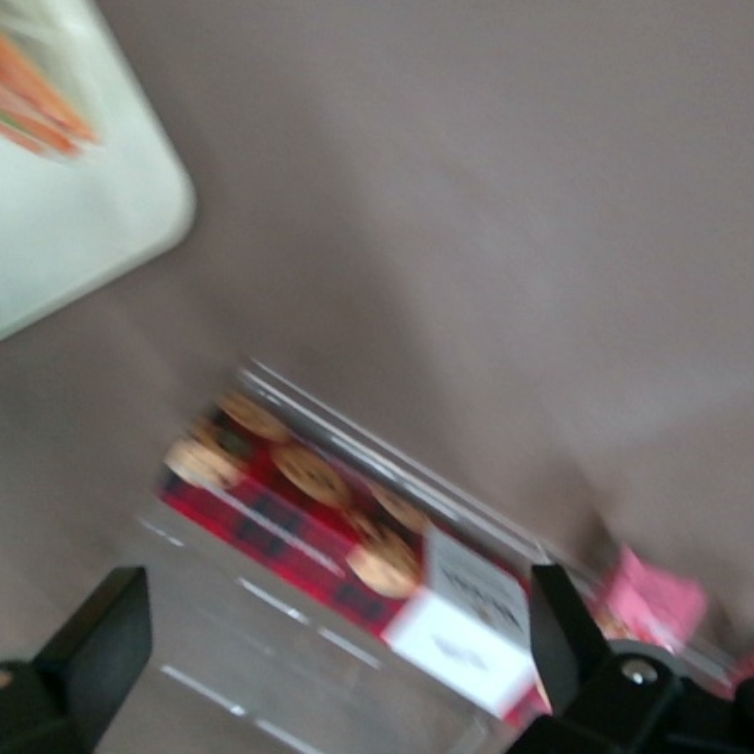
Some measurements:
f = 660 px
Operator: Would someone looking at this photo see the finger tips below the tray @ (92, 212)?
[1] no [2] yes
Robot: [2]
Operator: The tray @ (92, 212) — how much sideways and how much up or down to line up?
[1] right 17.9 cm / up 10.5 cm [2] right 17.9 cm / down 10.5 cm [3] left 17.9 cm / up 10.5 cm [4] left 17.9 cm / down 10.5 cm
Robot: [3]
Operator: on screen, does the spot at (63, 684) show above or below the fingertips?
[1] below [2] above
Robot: [1]
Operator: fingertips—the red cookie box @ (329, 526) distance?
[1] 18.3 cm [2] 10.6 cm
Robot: [1]
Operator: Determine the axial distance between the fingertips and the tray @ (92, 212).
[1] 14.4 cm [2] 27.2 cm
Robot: [2]
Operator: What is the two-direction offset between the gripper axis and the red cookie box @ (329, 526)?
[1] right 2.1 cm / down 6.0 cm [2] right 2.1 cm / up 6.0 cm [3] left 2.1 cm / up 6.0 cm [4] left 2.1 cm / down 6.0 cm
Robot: [4]
